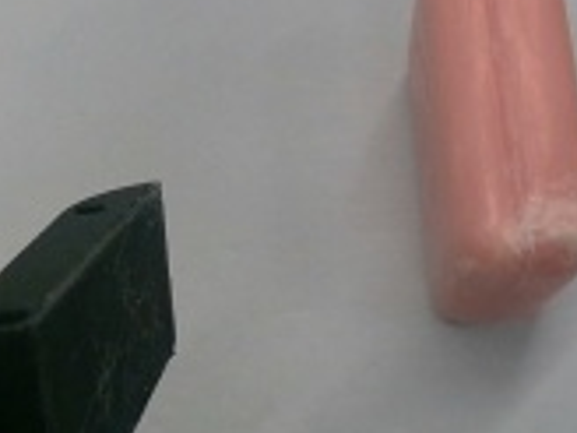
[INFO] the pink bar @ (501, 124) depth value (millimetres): 144
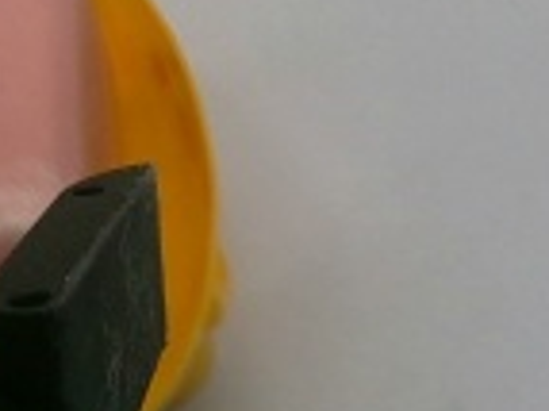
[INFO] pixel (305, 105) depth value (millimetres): 234
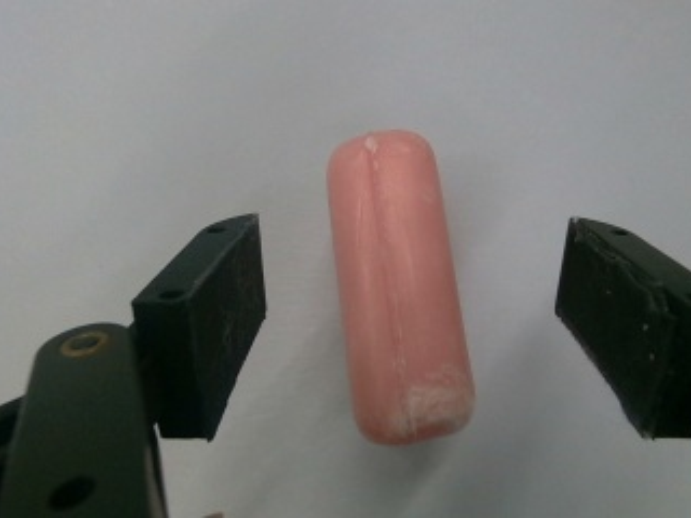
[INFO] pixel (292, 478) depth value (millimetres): 155
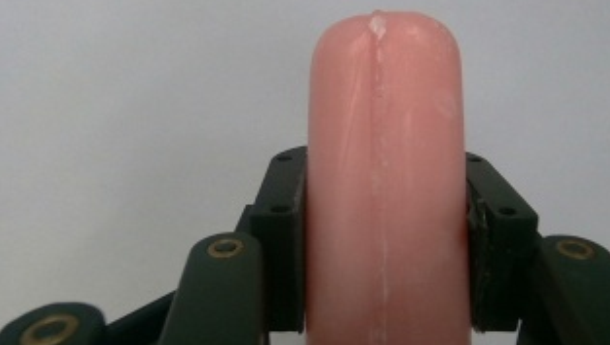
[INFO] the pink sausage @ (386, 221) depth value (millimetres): 67
